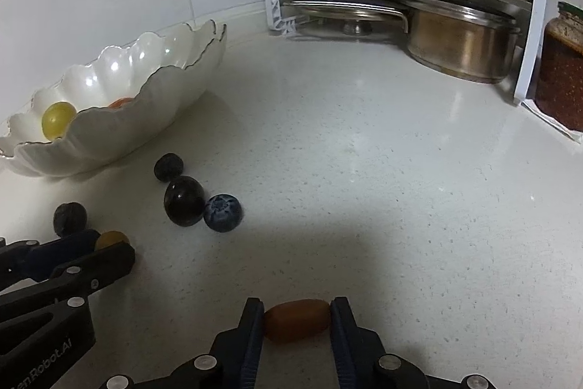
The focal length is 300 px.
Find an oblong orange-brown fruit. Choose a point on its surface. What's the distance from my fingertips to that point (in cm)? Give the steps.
Where the fingertips would meet: at (299, 307), depth ≈ 12.9 cm
Oblong orange-brown fruit: at (297, 319), depth ≈ 11.5 cm
Ahead = object depth - fingertip depth = 11.5 - 12.9 = -1.4 cm
Right of the fingertips ≈ -0.1 cm
Down from the fingertips ≈ 0.1 cm
Total distance = sqrt(ahead^2 + right^2 + down^2) = sqrt((-1.4)^2 + (-0.1)^2 + 0.1^2) = 1.4 cm
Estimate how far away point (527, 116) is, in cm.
24.4
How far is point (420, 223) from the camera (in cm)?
16.1
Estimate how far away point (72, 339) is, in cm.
7.3
